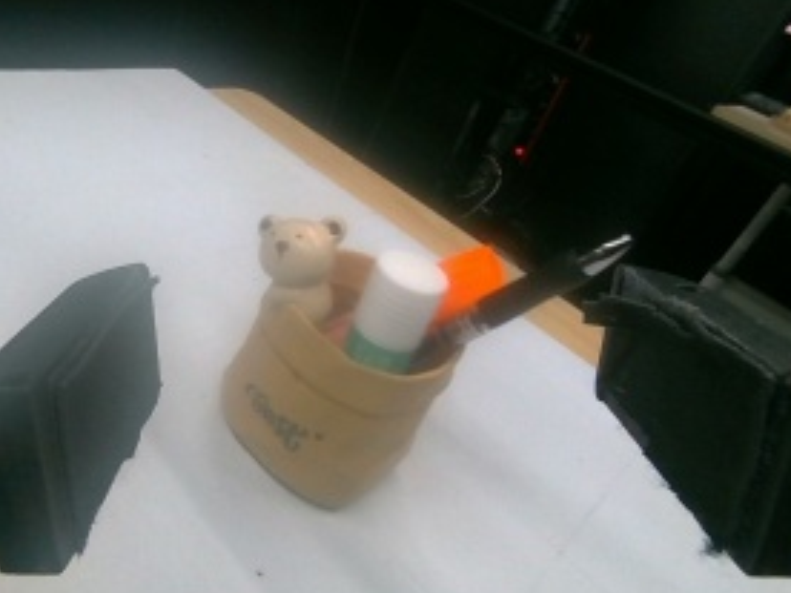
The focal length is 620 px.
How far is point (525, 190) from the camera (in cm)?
191.7
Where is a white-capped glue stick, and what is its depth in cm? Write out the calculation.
Position in the image: (408, 282)
Edge pixels: (373, 367), (418, 256)
Span in pixels = sqrt((418 - 373)^2 + (367 - 256)^2) = 120 px
Real span: about 4.1 cm
Depth = focal length * real span / span in pixels = 620 * 4.1 / 120 = 21.2 cm
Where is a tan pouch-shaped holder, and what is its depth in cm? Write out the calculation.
Position in the image: (322, 413)
Edge pixels: (242, 348), (409, 443)
Span in pixels = sqrt((409 - 242)^2 + (443 - 348)^2) = 192 px
Real span: about 7.4 cm
Depth = focal length * real span / span in pixels = 620 * 7.4 / 192 = 23.9 cm
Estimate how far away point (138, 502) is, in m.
0.229
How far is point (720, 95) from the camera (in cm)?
135.3
